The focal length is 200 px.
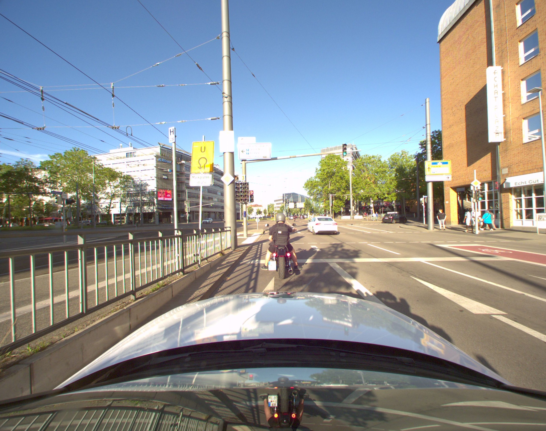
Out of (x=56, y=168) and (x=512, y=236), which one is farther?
(x=56, y=168)

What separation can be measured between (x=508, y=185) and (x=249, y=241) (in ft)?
63.7

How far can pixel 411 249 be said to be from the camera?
8669 mm

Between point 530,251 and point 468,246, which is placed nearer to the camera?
point 530,251

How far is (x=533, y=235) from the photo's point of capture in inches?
466

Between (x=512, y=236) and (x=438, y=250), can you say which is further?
(x=512, y=236)

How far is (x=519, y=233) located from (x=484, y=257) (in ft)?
33.2

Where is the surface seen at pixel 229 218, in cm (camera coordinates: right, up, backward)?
(-1521, -130, -6513)

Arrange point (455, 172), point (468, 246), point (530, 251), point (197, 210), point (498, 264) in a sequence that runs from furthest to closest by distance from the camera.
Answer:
point (197, 210) → point (455, 172) → point (468, 246) → point (530, 251) → point (498, 264)

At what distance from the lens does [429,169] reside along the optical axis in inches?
705

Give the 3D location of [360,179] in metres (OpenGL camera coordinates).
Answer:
(25.03, 10.38, -61.38)

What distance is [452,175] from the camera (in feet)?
58.6

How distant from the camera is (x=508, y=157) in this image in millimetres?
15478

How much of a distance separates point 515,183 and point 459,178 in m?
5.23

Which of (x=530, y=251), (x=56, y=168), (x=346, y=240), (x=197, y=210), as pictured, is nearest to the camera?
(x=530, y=251)

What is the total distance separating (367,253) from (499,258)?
4.09 metres

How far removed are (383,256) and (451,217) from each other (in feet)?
63.7

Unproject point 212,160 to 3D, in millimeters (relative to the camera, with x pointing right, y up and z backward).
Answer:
(-1726, 1424, -5476)

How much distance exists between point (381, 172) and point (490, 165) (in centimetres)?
4445

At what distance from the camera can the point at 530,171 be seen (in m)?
14.1

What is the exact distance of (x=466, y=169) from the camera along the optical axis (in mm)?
18983

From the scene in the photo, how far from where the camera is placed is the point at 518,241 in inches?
420

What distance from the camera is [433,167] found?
58.7ft
